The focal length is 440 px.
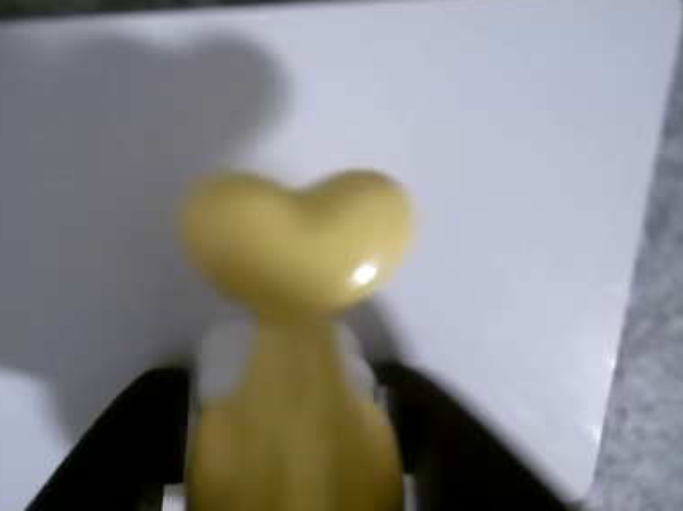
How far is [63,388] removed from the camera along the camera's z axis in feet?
0.197

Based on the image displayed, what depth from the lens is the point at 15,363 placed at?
56 millimetres

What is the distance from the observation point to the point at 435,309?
66 mm

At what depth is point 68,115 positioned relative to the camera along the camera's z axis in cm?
4.1

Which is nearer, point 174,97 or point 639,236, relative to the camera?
point 174,97

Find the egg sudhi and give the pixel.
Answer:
(294, 318)

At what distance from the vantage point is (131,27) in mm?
38

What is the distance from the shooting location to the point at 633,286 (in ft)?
0.234

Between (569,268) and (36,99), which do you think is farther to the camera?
(569,268)

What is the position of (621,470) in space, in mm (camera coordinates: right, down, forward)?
(47, 37, 92)

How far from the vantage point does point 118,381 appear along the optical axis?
0.200ft

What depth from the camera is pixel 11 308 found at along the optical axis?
0.052 m

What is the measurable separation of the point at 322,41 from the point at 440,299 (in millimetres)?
38

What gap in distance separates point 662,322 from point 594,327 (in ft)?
0.035

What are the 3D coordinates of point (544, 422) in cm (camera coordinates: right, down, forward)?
(3.1, 2.6, 8.2)

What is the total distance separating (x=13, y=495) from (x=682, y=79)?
4.30 inches
